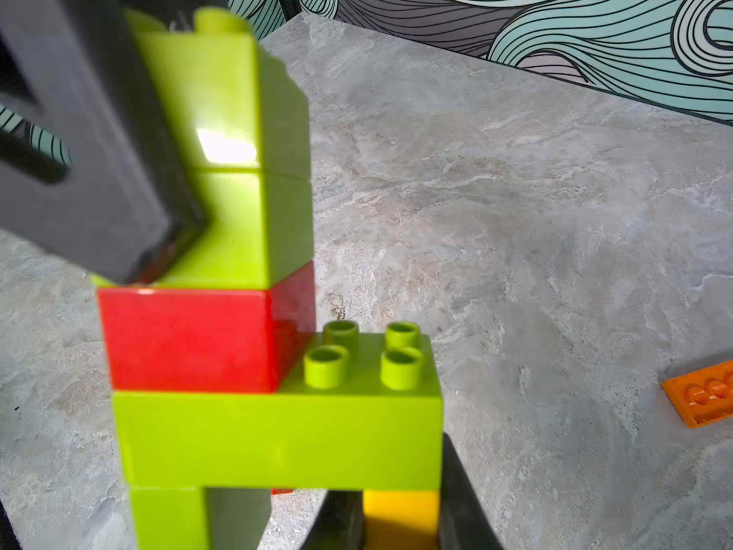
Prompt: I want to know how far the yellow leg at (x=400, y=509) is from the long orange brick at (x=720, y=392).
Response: About 300 mm, straight-line.

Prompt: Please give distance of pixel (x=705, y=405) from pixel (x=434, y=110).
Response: That's roughly 397 mm.

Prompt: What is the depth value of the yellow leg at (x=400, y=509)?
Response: The depth is 68 mm.

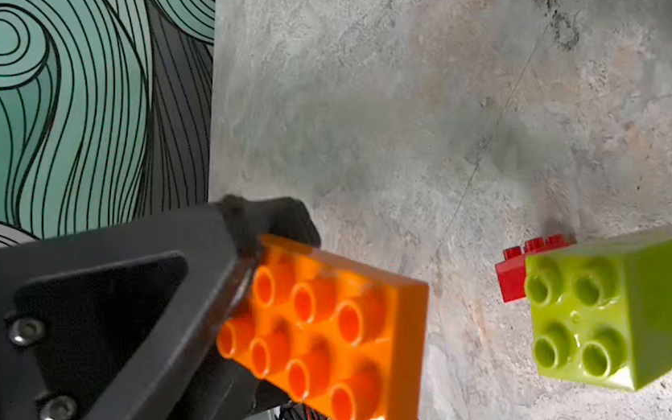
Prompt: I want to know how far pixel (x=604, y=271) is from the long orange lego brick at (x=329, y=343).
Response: About 65 mm, straight-line.

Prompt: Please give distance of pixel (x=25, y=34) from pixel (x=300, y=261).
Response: That's roughly 637 mm.

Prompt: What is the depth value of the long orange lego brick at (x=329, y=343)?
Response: The depth is 123 mm.

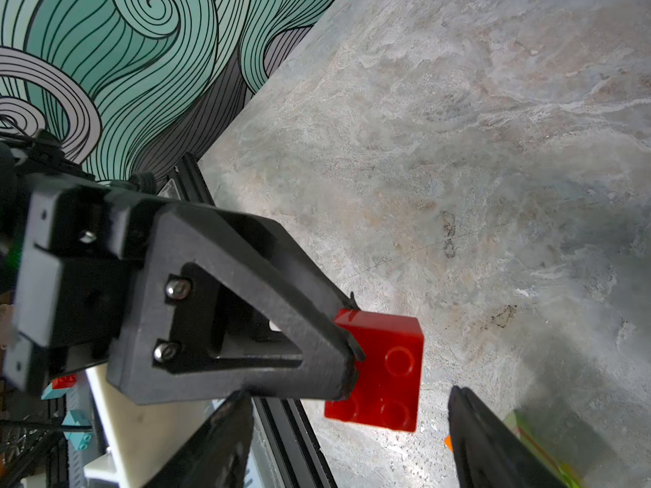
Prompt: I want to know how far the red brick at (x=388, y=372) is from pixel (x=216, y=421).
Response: About 54 mm, straight-line.

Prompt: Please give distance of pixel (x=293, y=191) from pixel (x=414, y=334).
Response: That's roughly 395 mm.

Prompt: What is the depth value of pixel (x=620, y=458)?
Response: The depth is 213 mm.

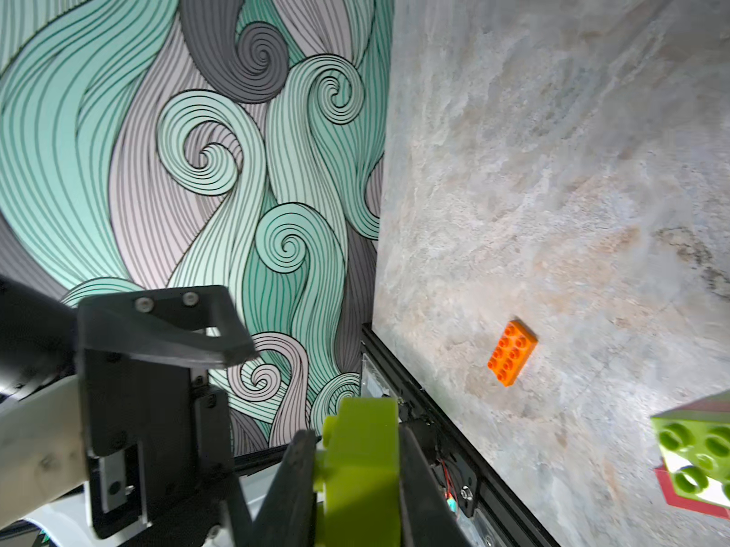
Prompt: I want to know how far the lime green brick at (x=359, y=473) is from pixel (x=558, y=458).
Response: About 313 mm, straight-line.

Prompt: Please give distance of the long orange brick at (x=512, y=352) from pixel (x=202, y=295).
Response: That's roughly 311 mm.

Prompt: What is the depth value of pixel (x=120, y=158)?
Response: The depth is 494 mm.

